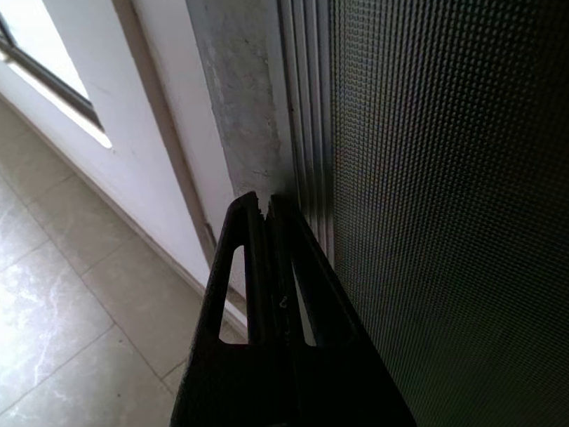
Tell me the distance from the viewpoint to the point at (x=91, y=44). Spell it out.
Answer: ninety-four centimetres
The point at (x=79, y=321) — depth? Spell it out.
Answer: one hundred fifty-five centimetres
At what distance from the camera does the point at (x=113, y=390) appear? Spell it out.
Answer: one hundred thirty-seven centimetres
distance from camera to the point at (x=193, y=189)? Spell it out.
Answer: one hundred nine centimetres
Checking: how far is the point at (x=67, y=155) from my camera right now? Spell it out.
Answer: two hundred one centimetres
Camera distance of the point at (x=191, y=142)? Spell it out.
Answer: ninety-three centimetres
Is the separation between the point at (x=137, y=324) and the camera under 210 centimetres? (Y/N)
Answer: Y
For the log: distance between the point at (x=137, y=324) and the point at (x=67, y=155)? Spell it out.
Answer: ninety-seven centimetres
